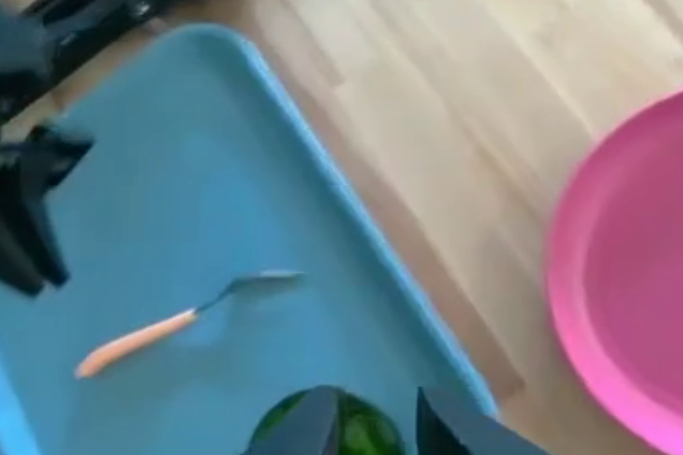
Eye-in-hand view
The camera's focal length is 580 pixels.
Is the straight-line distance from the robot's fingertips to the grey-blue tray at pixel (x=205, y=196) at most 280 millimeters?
no
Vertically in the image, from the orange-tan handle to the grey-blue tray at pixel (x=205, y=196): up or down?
up
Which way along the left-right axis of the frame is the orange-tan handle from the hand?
left
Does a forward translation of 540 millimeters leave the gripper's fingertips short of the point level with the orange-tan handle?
no
